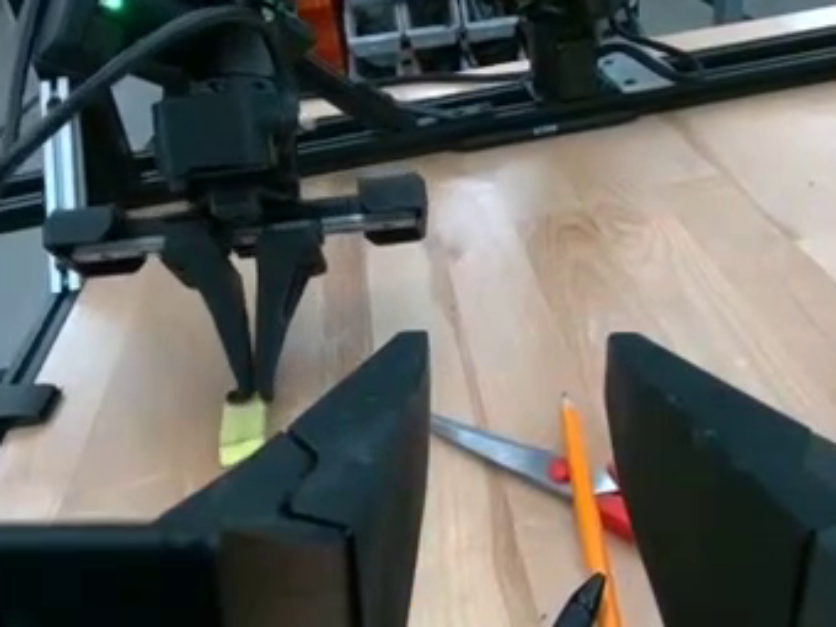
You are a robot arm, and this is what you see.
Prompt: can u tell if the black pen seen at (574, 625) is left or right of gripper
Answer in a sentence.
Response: With respect to the fingers, the black pen seen at (574, 625) is located on the right.

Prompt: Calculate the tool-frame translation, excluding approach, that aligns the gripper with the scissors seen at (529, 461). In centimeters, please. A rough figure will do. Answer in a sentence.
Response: In the gripper's frame, pointing the fingers straight at the scissors seen at (529, 461) calls for a shift of 3 centimeters to the right and 14 centimeters down.

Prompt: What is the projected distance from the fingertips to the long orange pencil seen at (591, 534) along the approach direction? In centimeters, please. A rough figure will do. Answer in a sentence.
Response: The fingertips would draw even with the long orange pencil seen at (591, 534) after a forward move of 13 centimeters.

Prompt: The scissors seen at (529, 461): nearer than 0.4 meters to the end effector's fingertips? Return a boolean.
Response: true

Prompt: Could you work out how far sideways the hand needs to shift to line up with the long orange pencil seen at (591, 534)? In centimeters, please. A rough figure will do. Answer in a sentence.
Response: Seen from the wrist camera, the long orange pencil seen at (591, 534) is offset from the fingertips by 4 centimeters to the right.

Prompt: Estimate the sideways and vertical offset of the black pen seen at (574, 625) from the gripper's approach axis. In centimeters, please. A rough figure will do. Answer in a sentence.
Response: To line the gripper up with the black pen seen at (574, 625) in its own frame, it should move 3 centimeters to the right and 14 centimeters down.

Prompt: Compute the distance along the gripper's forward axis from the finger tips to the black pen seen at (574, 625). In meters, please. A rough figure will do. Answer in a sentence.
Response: In the gripper's forward direction, the gap from the tips to the black pen seen at (574, 625) measures 0.08 meters.

